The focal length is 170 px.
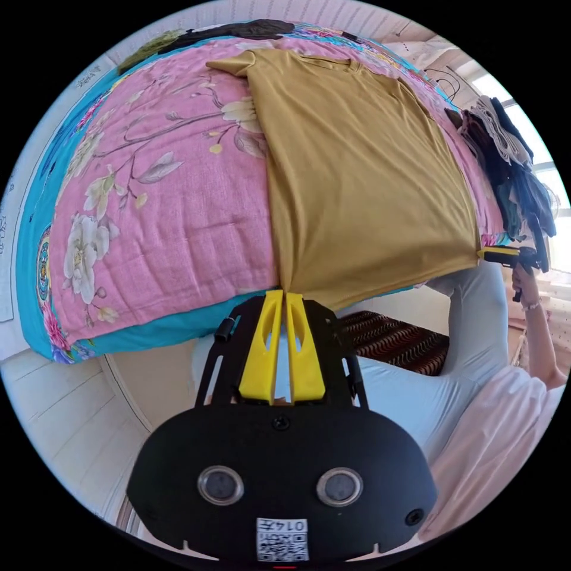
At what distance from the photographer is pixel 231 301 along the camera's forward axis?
183 millimetres

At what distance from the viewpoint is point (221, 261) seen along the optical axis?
160mm

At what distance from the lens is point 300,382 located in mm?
64

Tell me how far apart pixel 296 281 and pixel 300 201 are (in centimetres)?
8.5

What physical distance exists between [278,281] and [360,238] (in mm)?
106

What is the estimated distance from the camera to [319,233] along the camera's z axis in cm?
16.9

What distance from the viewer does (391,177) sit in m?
0.172

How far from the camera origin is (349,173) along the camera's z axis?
0.162 m

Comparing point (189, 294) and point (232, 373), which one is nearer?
point (232, 373)

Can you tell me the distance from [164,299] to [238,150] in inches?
7.33

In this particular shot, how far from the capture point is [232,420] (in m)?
0.045

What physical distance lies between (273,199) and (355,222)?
0.093 metres

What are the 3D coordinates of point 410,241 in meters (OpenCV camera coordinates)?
(0.172, -0.069, 0.189)

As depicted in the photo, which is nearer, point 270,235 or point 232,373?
point 232,373

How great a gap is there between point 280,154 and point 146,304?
22.7cm

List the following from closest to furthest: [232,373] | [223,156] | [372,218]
[232,373]
[223,156]
[372,218]

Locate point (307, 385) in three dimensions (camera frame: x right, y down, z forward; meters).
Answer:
(0.009, 0.039, 0.063)

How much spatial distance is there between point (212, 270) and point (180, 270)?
0.036 m

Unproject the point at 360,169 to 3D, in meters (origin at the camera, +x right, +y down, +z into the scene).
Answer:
(0.091, -0.152, 0.164)

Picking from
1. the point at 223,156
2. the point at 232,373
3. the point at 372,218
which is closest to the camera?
the point at 232,373

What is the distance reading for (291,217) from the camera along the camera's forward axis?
16.1cm

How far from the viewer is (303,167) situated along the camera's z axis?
154mm

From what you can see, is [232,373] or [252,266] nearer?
[232,373]
